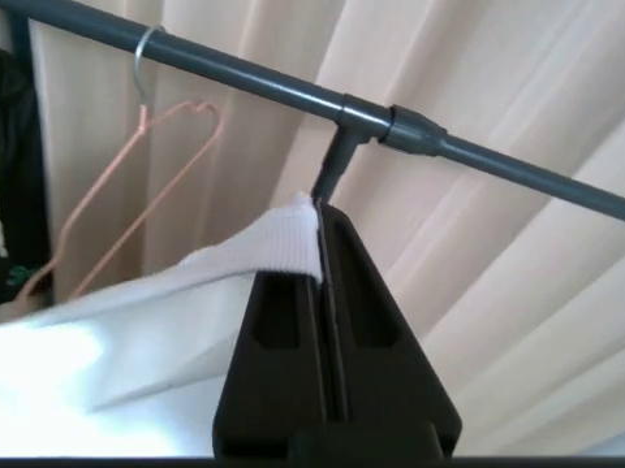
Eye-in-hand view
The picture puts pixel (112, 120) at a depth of 624 mm.
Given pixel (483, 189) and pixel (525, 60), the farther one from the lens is pixel (483, 189).
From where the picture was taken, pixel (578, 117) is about 581 mm away.
